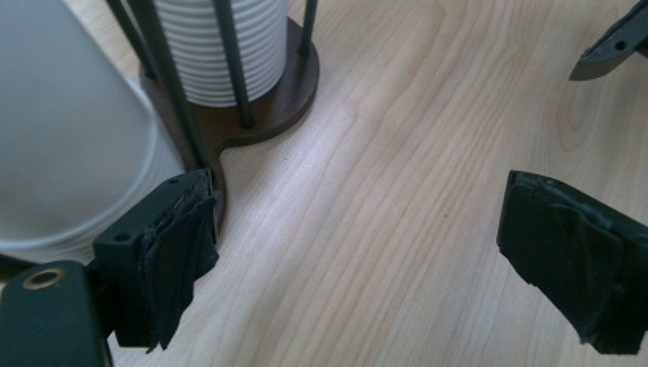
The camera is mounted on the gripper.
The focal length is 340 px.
In the comparison between the point at (x=557, y=78) and the point at (x=247, y=27), the closer to the camera is the point at (x=247, y=27).
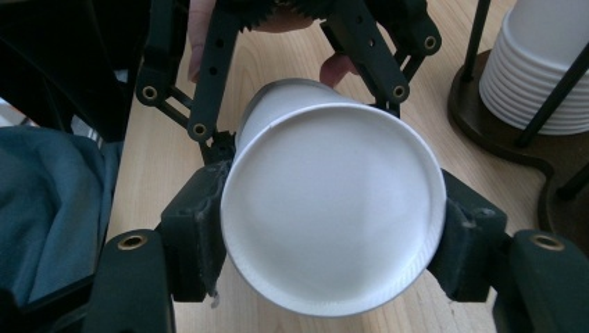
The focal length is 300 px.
In the comparison between the point at (x=479, y=107) and the point at (x=115, y=186), the closer to the camera is the point at (x=479, y=107).
